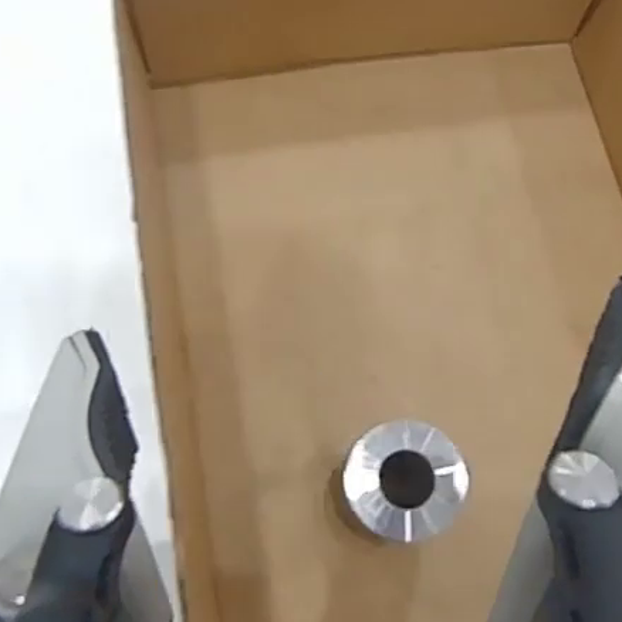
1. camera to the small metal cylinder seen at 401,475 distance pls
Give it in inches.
8.2 in, roughly.
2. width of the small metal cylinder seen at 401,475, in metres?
Probably around 0.038 m.
